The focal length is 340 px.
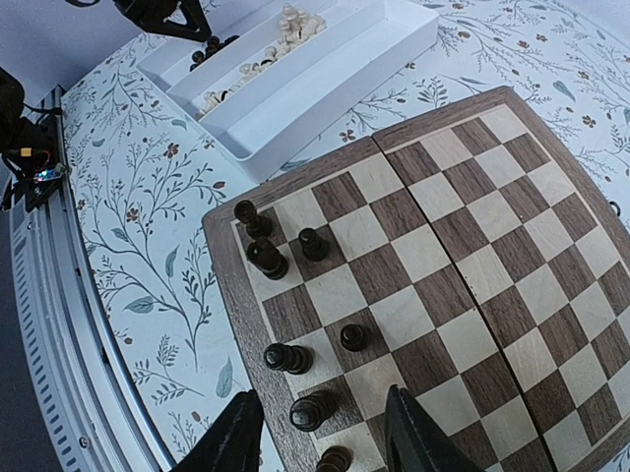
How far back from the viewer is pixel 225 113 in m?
0.293

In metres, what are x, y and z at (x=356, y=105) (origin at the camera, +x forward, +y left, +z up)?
(0.293, -0.037, 0.118)

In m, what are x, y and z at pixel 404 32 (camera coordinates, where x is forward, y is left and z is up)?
(0.326, -0.099, 0.228)

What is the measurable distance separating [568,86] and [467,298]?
0.915 feet

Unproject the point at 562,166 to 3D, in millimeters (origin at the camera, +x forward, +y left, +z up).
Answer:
(206, -189, 52)

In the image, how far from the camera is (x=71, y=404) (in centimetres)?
22.0

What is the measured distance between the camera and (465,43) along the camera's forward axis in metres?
0.310

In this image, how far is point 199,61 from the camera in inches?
14.16

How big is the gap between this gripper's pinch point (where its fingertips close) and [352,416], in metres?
0.094

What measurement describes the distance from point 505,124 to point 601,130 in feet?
0.436

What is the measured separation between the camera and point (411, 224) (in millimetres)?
210

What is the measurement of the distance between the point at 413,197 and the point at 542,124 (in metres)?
0.139

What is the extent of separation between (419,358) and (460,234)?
82 millimetres

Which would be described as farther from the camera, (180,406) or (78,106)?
(78,106)

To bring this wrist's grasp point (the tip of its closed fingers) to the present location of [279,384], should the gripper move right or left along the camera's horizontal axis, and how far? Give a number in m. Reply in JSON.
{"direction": "left", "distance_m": 0.024}

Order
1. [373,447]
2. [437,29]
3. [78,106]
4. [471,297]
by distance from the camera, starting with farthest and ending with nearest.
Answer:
[78,106]
[437,29]
[471,297]
[373,447]

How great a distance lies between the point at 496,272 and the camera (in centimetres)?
18.7

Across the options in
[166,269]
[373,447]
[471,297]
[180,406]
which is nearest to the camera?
[373,447]

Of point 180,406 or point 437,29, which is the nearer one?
point 180,406

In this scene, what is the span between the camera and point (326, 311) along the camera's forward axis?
199mm

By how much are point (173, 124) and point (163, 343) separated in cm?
23.1

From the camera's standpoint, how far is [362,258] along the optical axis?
20.7 centimetres

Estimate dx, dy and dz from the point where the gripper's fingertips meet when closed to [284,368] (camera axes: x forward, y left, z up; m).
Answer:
(0.059, 0.017, -0.012)

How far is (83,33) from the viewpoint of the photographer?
0.436 m

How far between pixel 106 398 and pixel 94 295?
0.317ft

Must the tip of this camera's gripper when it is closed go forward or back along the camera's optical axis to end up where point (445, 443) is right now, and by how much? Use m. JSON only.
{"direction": "back", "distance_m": 0.033}
